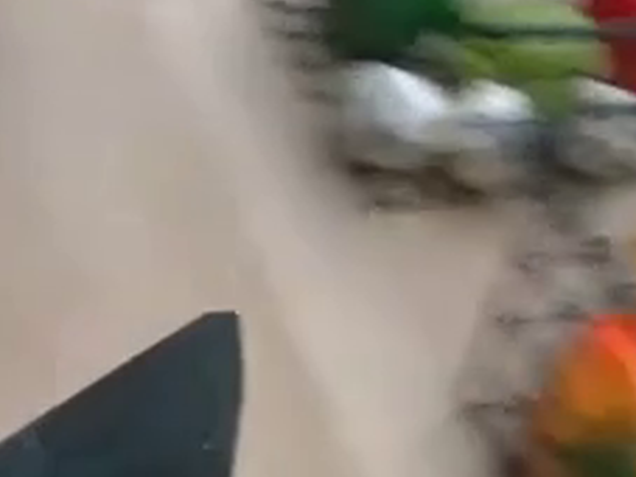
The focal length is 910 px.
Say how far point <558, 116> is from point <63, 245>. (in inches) 9.3 inches
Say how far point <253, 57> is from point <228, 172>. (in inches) 3.4 inches
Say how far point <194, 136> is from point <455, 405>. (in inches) 6.6 inches
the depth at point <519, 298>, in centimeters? 39.3 centimeters
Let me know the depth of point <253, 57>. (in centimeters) 46.2 centimeters
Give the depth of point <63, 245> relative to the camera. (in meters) 0.354 meters
